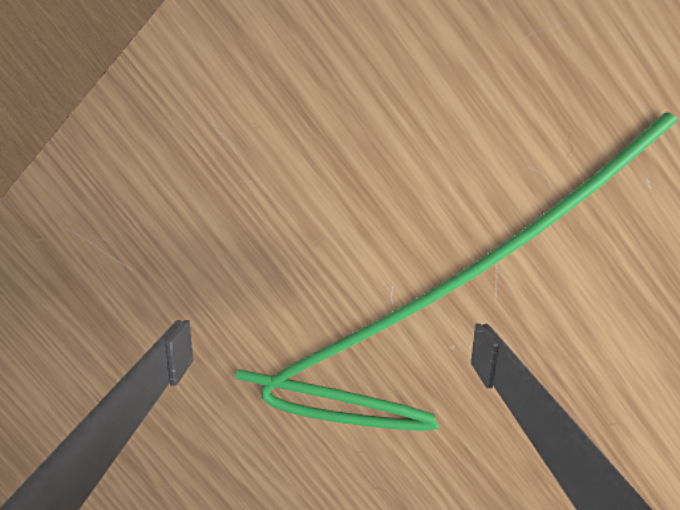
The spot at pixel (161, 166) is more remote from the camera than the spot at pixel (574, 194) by 43mm.
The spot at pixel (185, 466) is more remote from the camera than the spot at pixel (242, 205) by 58mm.
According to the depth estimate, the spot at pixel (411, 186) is 210mm from the camera.
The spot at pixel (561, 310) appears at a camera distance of 211mm.
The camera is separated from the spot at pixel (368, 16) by 194mm.
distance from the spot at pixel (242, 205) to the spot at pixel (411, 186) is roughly 101mm
